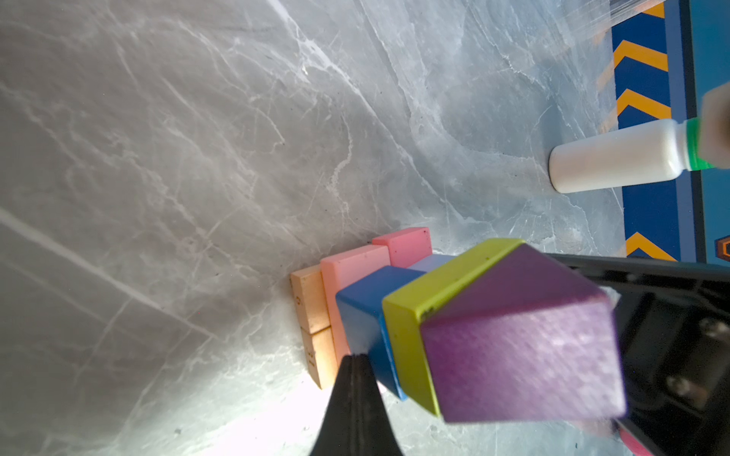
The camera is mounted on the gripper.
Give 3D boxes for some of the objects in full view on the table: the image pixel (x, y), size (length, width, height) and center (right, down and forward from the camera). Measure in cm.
- natural wood block: [307, 285]; [2.6, 1.2, 1.5]; [-2.7, 3.1, 12.1] cm

